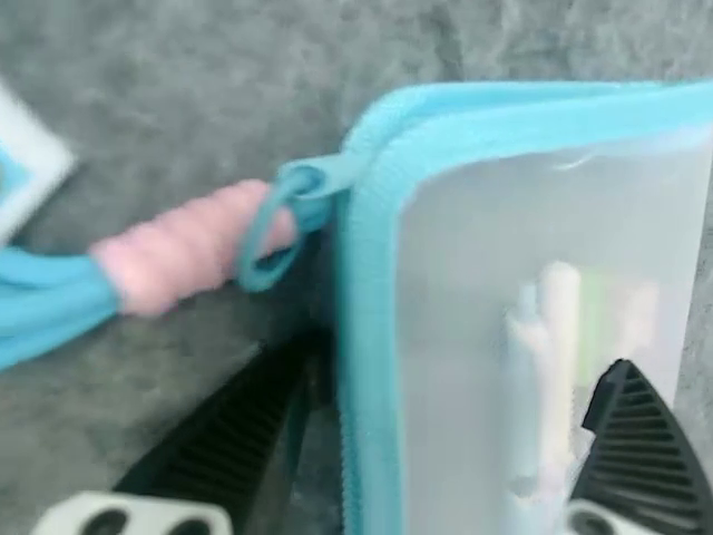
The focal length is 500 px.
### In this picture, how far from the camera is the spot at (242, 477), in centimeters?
In camera coordinates, the spot at (242, 477) has a depth of 8 centimeters.

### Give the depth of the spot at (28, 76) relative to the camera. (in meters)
Relative to the camera, the spot at (28, 76) sits at a depth of 0.07 meters.

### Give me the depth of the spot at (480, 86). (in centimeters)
The range from the camera to the spot at (480, 86) is 12 centimeters.

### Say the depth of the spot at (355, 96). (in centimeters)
The spot at (355, 96) sits 10 centimeters from the camera.

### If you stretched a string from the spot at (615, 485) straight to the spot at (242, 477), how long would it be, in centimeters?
The 3D distance between the spot at (615, 485) and the spot at (242, 477) comes to 6 centimeters.

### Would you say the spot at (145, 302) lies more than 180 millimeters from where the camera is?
no

